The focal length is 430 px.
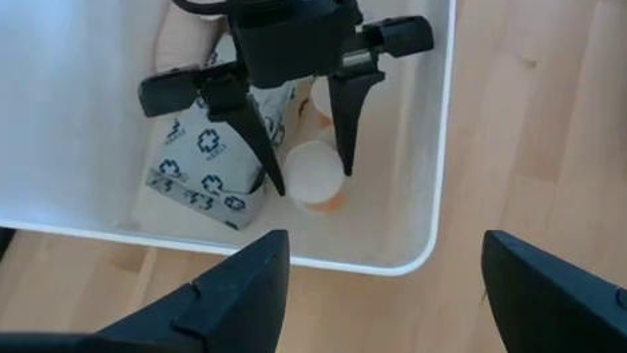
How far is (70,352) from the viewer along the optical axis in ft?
0.121

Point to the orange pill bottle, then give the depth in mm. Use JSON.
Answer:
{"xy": [318, 187], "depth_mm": 343}

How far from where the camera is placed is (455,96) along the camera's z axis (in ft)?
1.538

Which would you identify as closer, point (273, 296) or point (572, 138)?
point (273, 296)

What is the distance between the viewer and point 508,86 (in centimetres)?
46.7

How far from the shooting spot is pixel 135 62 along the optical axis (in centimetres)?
45.6

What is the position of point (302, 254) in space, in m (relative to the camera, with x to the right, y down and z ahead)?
(-0.010, 0.079, 0.439)

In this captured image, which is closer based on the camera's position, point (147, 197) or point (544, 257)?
point (544, 257)

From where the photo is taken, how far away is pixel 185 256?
1.472ft

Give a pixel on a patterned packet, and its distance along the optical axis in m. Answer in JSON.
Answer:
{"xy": [207, 165], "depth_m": 0.419}

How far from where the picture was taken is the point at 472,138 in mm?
456

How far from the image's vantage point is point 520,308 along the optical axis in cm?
8.3

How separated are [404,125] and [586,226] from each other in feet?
0.692

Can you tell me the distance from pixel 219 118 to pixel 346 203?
193 millimetres

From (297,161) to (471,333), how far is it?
23.9 centimetres

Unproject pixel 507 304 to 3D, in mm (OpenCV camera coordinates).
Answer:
(40, 27, 88)

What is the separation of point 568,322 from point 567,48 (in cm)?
50.1

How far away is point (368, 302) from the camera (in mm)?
423
